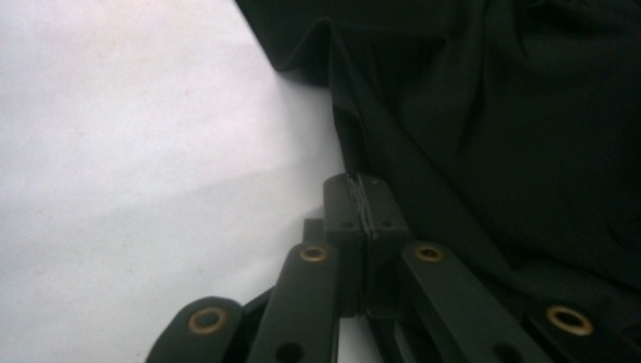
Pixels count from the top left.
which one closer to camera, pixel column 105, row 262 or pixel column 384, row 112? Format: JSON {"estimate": "pixel column 105, row 262"}
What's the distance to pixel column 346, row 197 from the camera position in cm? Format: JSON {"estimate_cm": 9.1}
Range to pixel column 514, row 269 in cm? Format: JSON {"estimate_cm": 12.9}
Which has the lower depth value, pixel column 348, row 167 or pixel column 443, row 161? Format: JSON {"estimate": "pixel column 348, row 167"}
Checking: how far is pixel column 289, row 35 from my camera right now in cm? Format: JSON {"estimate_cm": 12.5}
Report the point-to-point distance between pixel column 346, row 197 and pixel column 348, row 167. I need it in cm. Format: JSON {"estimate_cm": 2.3}
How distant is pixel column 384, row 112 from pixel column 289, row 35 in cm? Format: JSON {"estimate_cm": 4.7}
